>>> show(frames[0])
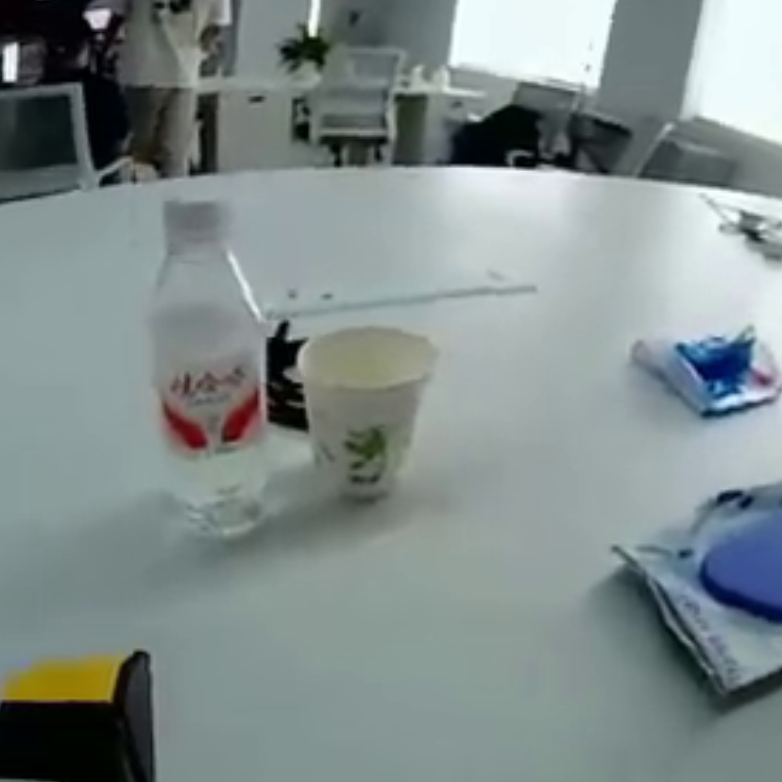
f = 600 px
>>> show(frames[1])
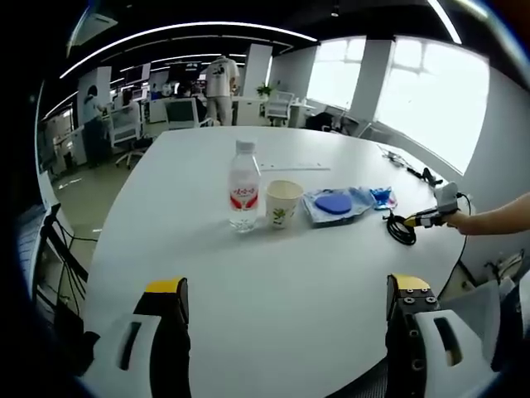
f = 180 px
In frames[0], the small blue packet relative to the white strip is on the right.
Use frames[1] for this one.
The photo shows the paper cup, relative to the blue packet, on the left.
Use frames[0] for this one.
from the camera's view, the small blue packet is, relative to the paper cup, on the right.
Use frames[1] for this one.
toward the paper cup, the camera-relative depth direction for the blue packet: closer
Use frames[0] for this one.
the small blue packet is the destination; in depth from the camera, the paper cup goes farther
